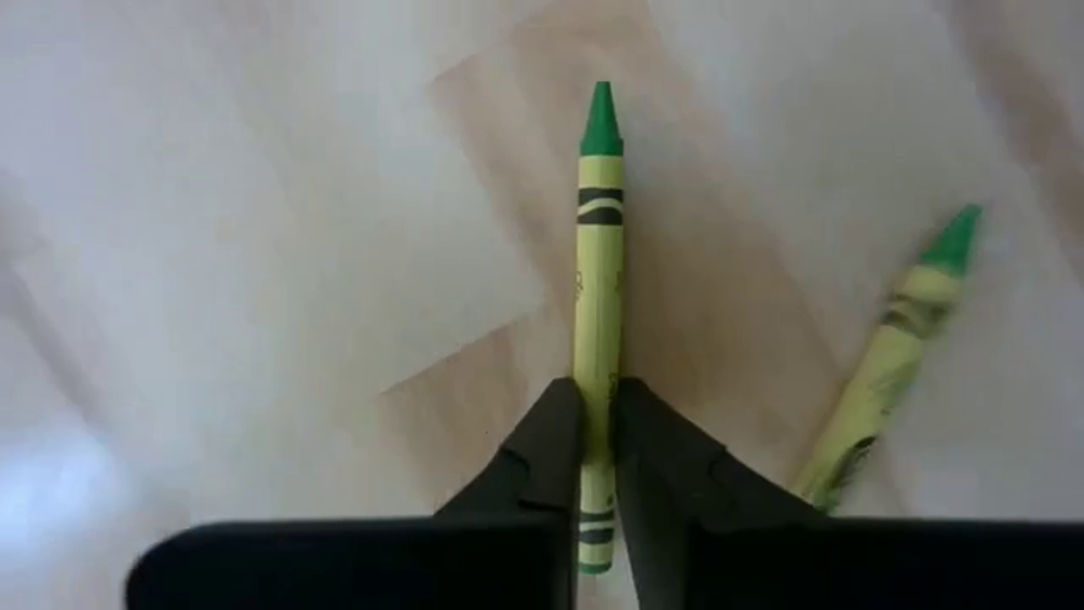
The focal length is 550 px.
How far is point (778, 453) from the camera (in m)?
0.107
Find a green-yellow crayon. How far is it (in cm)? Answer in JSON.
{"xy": [591, 238], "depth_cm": 9.5}
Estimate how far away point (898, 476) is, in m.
0.104
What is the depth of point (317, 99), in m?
0.108
